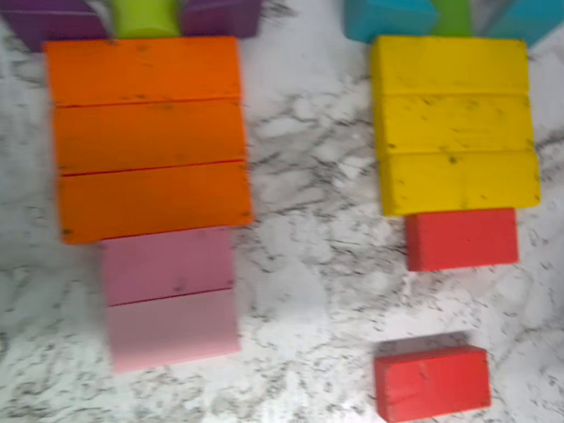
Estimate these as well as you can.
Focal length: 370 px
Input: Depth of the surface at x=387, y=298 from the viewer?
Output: ~203 mm.
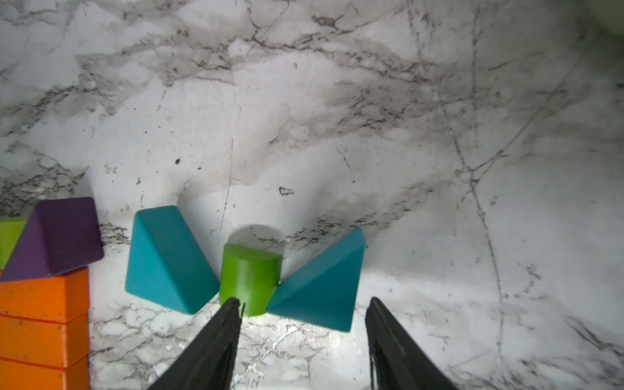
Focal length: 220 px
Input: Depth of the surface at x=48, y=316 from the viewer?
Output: ~143 mm.
